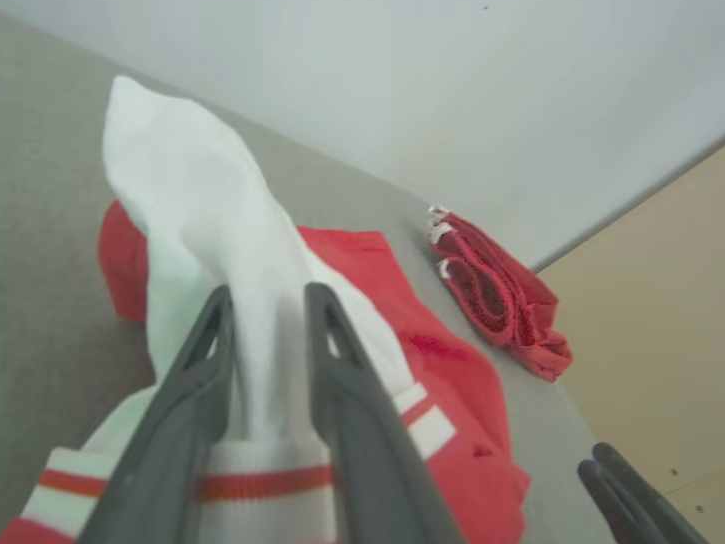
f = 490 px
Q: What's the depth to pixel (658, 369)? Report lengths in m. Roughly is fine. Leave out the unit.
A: 1.18
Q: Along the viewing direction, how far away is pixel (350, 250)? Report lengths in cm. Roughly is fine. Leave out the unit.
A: 32
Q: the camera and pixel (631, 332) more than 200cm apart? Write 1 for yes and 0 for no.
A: 0
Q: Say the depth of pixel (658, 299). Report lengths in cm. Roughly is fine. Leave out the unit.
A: 120
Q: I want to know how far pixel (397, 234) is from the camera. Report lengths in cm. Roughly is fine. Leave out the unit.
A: 45
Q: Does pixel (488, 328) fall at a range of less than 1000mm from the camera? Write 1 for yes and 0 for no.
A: 1
